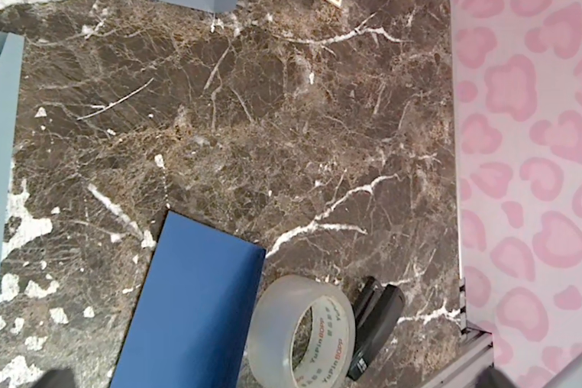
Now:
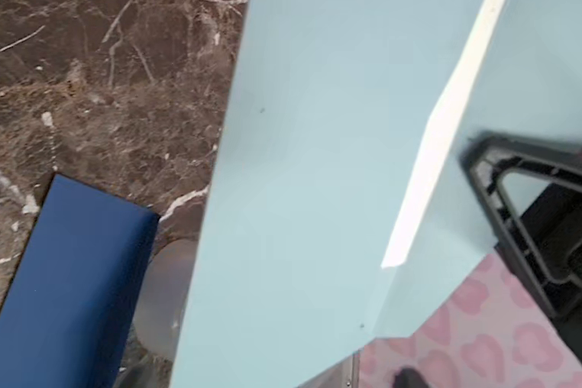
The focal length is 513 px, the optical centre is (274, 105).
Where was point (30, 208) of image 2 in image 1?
[148, 243]
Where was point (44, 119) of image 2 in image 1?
[157, 161]
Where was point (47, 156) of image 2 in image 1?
[161, 195]
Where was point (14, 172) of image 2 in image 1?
[133, 210]
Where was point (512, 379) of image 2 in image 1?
out of view
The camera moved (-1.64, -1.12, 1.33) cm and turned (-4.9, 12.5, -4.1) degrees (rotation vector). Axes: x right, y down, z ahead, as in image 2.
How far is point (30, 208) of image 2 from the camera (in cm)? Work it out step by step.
Match in image 1: (148, 243)
Lens distortion: small, but non-square pixels can throw off triangulation
Estimated depth ~ 35.3 cm
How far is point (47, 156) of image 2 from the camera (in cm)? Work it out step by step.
Match in image 1: (161, 195)
Lens distortion: small, but non-square pixels can throw off triangulation
Estimated depth ~ 36.1 cm
